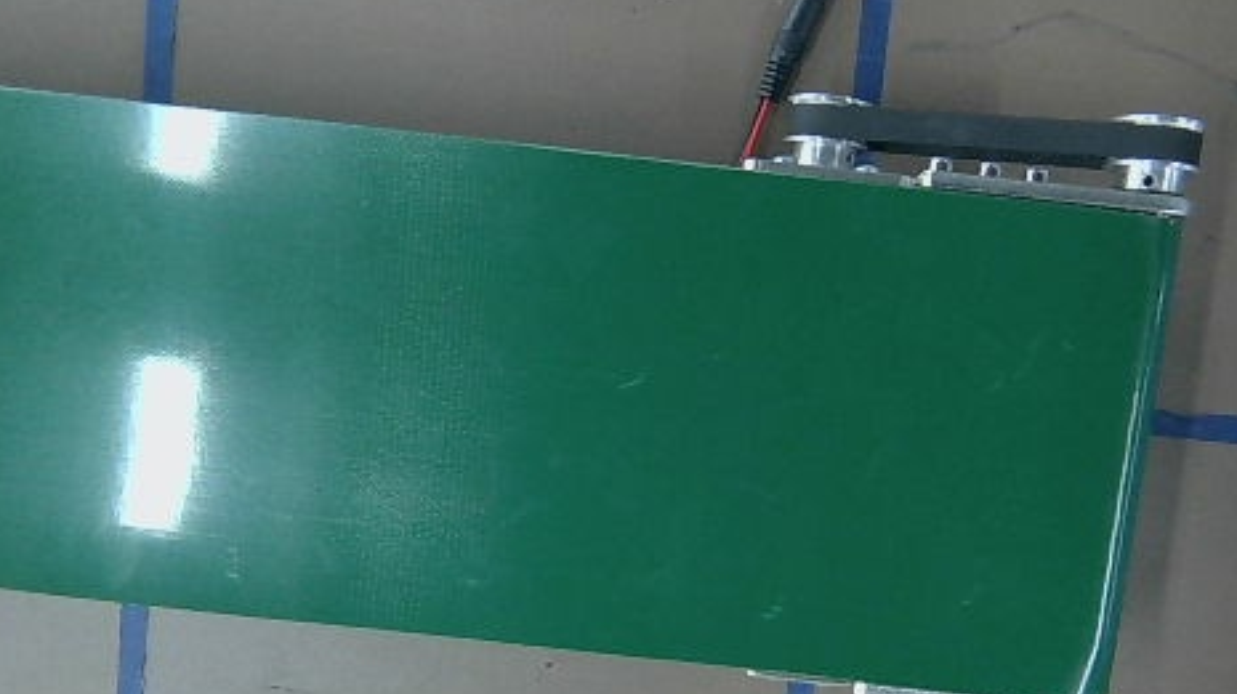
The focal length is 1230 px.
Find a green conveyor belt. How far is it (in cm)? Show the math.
Location: (488, 392)
Edge pixels: (489, 638), (521, 148)
Apparent span = √((521 - 489)² + (638 - 148)²) = 491 px
True span ≈ 14.7 cm
Distance = focal length × true span / apparent span = 1230 × 14.7 / 491 = 36.8 cm
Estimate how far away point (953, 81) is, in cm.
42.1
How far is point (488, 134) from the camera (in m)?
0.423
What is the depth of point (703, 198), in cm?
35.8
